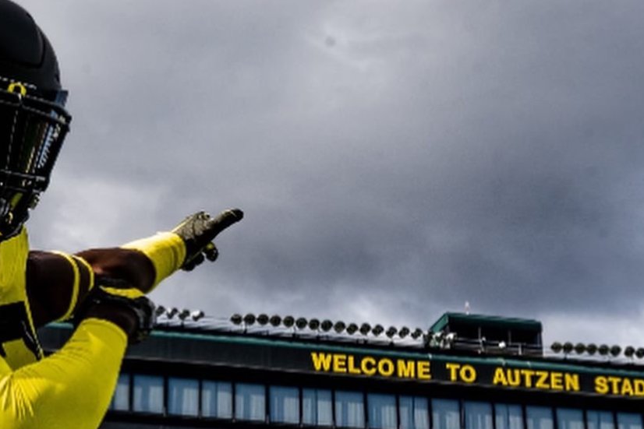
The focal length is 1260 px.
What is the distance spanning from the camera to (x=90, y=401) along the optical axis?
319cm

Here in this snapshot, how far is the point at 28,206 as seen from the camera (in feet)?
11.8

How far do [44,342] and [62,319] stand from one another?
42.9 meters

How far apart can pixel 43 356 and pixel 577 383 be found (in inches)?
2071

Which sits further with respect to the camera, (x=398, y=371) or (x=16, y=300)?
(x=398, y=371)

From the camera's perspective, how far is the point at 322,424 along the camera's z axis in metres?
50.9

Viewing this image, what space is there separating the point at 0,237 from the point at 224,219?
4.34 feet

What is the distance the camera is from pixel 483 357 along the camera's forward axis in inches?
2138

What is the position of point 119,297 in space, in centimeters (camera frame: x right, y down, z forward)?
(-56, 23, 354)

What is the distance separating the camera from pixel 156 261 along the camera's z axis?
4.47 metres

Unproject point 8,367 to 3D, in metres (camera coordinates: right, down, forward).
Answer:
(-0.79, 0.39, 3.22)

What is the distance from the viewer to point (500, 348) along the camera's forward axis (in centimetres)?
5652

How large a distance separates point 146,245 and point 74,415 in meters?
1.45

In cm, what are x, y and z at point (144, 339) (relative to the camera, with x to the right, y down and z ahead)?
(-53, 37, 381)

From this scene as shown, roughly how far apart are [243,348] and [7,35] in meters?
48.4

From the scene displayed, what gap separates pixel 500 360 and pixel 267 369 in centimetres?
1031

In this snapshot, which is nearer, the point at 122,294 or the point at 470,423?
the point at 122,294

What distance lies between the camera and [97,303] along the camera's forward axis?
11.5ft

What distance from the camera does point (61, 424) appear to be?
3096mm

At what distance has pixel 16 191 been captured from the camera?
344 cm

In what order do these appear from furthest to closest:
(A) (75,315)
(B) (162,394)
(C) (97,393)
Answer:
(B) (162,394) → (A) (75,315) → (C) (97,393)

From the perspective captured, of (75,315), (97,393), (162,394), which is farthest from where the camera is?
(162,394)

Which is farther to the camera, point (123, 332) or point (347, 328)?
point (347, 328)
